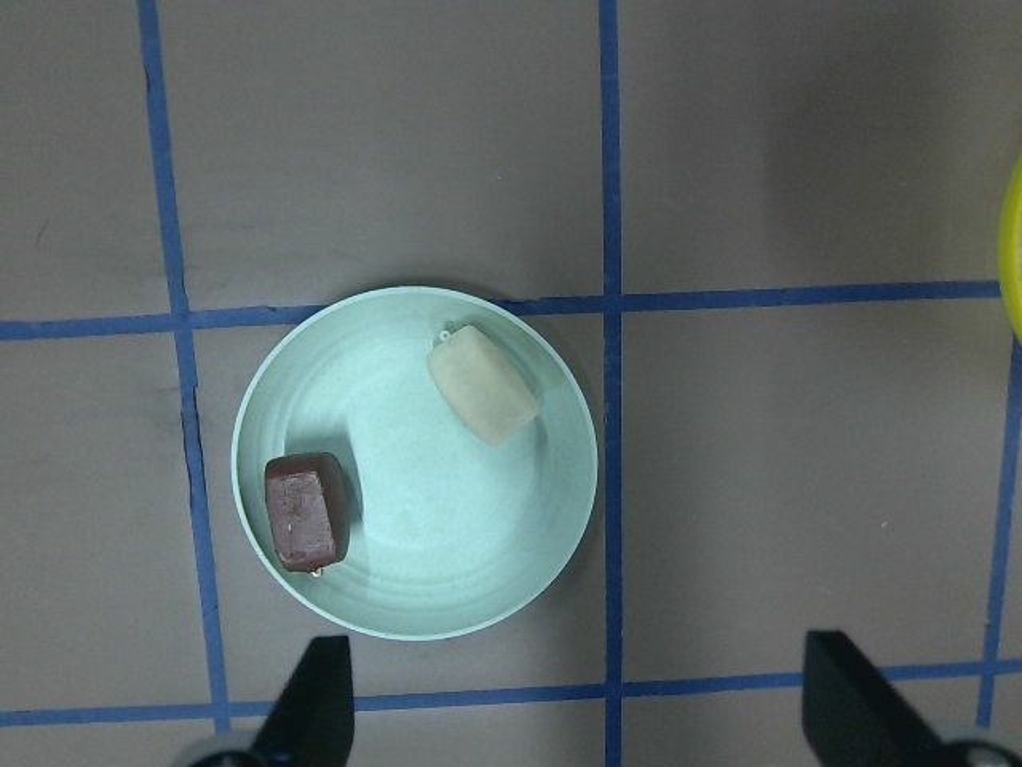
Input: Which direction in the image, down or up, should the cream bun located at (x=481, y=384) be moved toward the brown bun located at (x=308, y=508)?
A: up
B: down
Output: B
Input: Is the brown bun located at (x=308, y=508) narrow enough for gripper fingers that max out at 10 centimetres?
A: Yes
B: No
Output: A
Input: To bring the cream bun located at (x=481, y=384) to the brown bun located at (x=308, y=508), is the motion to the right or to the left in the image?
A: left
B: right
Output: A
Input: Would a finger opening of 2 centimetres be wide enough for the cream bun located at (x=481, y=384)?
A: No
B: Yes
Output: A
